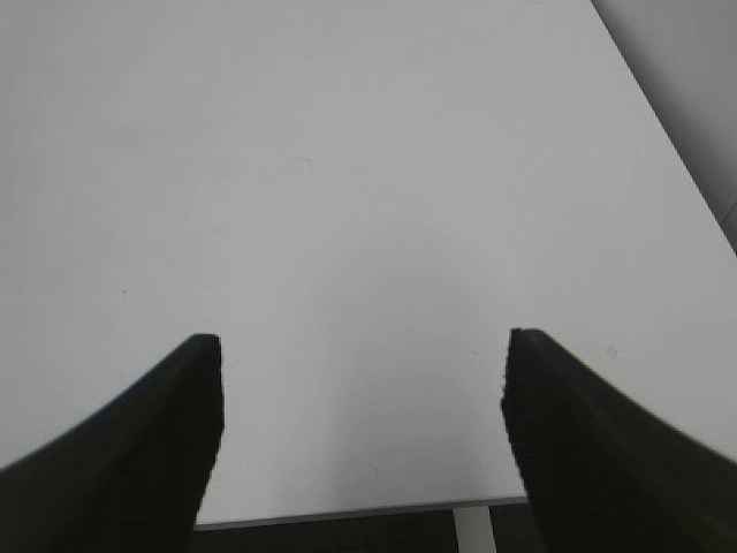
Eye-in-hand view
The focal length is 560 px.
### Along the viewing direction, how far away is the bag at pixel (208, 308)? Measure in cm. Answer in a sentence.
I'd need a view that shows the bag, and this one doesn't.

### I'd like the distance from the camera to the table at pixel (344, 173). Measure in cm. Answer in a sentence.
Measured from the camera, the table at pixel (344, 173) is 47.3 cm away.

